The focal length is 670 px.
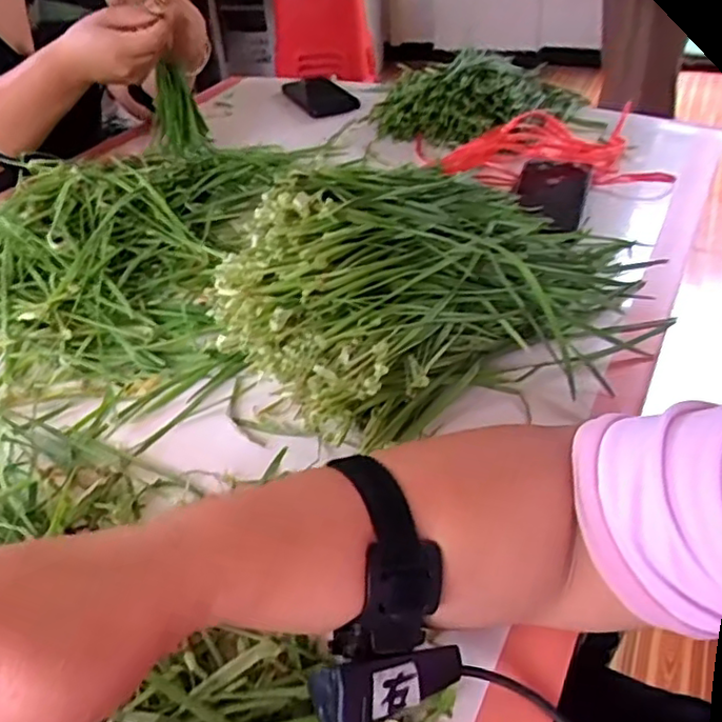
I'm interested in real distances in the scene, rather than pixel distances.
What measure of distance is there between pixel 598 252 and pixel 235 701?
53.2 cm

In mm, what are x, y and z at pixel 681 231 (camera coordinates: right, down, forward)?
(329, -133, 692)

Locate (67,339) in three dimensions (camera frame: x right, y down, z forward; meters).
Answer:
(-0.250, -0.018, 0.576)

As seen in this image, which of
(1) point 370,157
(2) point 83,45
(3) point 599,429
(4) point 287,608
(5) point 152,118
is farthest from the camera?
(5) point 152,118

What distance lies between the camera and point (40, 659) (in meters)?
0.21

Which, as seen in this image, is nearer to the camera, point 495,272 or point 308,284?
point 308,284

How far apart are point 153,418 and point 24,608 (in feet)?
1.01

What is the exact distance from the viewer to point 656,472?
12.62 inches

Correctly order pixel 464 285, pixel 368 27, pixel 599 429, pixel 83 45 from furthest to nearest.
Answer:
pixel 368 27 > pixel 83 45 > pixel 464 285 > pixel 599 429

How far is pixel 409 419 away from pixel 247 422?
0.404 feet

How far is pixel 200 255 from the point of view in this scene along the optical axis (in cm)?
67.9

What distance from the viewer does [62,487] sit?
45.7 cm

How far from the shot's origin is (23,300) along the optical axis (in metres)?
0.60

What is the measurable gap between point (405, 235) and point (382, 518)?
26.3 centimetres

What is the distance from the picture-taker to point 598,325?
0.58 metres

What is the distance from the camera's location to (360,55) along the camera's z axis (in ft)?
8.04

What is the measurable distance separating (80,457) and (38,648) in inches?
11.37

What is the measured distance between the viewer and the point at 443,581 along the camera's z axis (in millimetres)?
310

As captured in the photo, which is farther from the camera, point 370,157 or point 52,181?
point 370,157

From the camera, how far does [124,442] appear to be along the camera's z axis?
1.616 feet

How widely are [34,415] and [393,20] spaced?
8.328ft

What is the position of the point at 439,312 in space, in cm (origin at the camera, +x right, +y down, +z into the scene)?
(5.9, -3.7, 50.9)

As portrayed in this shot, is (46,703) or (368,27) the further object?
(368,27)
